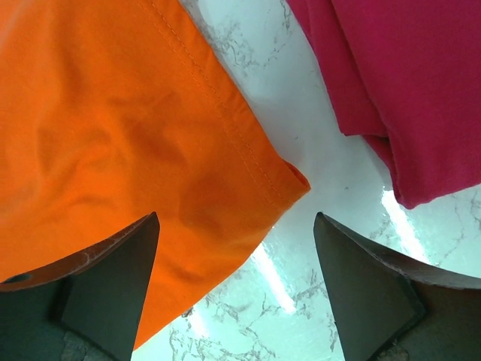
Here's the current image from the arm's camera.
Depth of the orange cloth at (128, 123) from the viewer? 178 mm
lateral delta fingertips to the orange cloth at (128, 123) Left 65 mm
